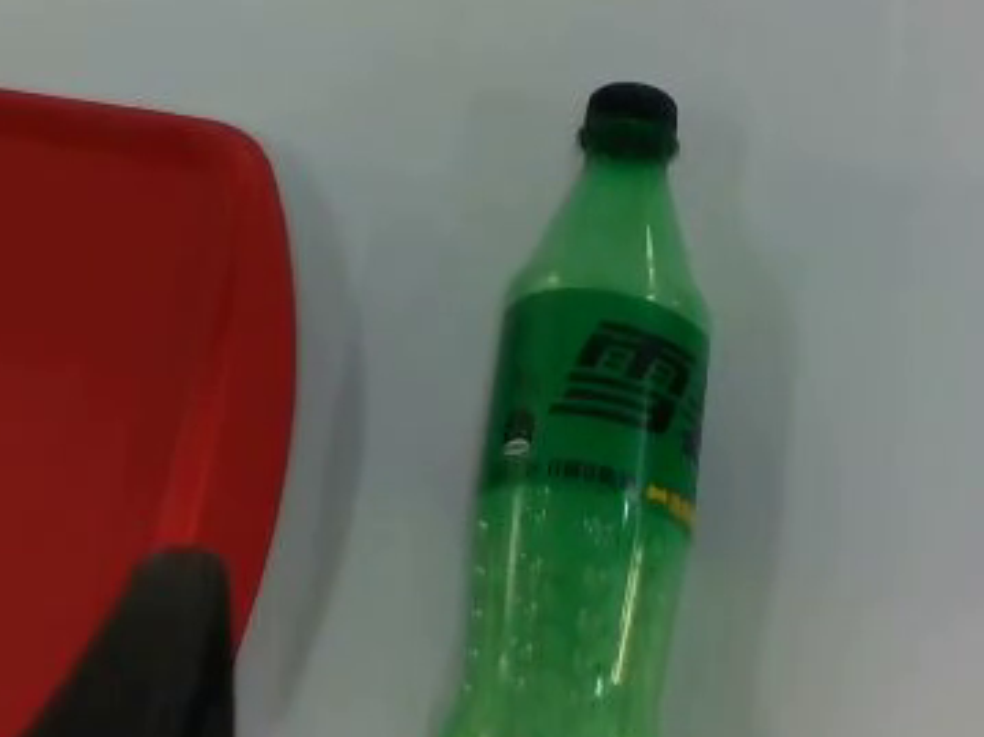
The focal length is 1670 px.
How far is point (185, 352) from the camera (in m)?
0.53
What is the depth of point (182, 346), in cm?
53.2
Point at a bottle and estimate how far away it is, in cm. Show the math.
Location: (596, 406)
Edge pixels: (484, 445), (697, 465)
Apparent size = √((697 − 484)² + (465 − 445)²) = 214 px
Physical size ≈ 5.9 cm
Distance from the camera = focal length × physical size ÷ apparent size = 1670 × 5.9 ÷ 214 = 46.0 cm
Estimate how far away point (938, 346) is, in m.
0.53
